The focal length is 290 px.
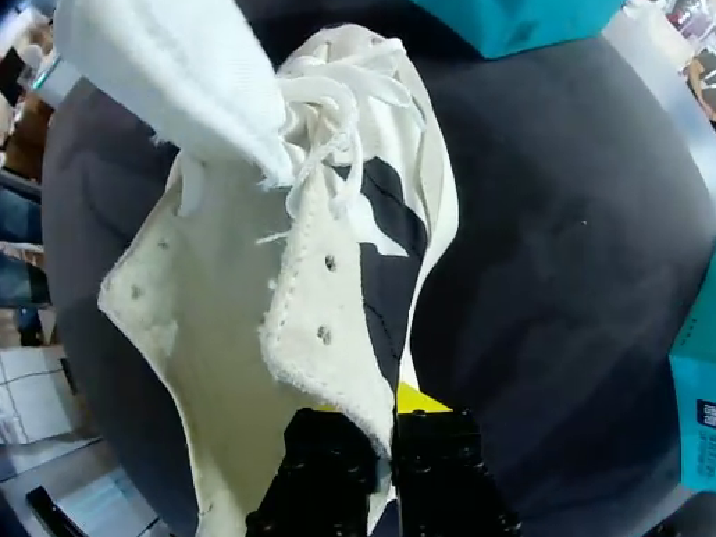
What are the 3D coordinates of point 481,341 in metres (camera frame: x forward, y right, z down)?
(0.211, 0.097, 0.058)

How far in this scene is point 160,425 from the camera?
217 mm

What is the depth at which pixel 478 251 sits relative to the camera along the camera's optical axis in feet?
0.718

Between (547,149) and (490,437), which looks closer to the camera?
(490,437)

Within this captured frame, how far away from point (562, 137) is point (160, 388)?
476 millimetres

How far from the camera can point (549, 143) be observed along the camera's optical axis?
22.5 centimetres

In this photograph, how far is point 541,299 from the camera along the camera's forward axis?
211 mm

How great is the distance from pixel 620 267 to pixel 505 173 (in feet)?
0.526

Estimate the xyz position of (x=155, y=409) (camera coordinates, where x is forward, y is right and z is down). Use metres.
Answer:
(0.219, -0.210, 0.140)

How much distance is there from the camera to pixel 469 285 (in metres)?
0.216

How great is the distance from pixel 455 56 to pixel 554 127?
0.425 feet

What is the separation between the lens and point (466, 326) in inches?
8.39

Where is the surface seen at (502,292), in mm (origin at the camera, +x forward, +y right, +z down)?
(214, 116, 19)

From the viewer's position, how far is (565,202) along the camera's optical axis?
21.8 centimetres

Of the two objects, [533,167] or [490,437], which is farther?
[533,167]

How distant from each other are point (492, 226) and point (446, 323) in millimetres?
89

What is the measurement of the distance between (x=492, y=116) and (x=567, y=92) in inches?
5.16

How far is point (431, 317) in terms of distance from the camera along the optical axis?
216 millimetres

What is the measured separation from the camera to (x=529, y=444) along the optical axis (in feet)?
0.644

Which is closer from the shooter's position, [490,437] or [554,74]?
[490,437]

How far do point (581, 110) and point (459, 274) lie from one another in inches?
10.24
